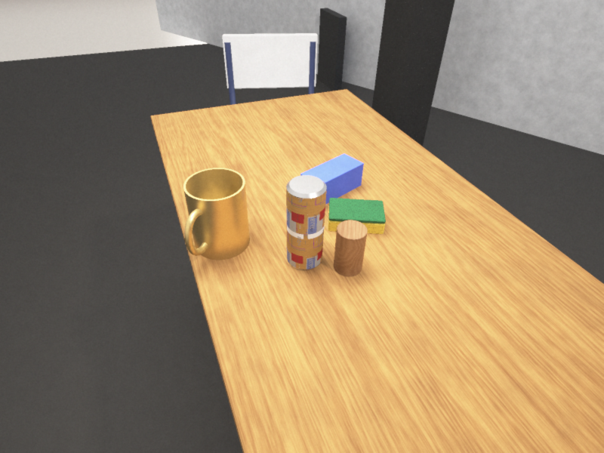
The can @ [305, 221] lies at roughly 54 centimeters from the camera.
The 3D distance between the sponge @ [357, 212] and the block @ [338, 175] comes to 9 centimeters.
The estimated depth of the block @ [338, 175] from the camera is 72 centimeters.
The camera sees the cylinder @ [349, 248] at a depth of 56 centimeters.
The can @ [305, 221] lies at a distance from the cylinder @ [349, 248] of about 7 centimeters.
Judging by eye, the sponge @ [357, 212] is 67 centimeters from the camera.
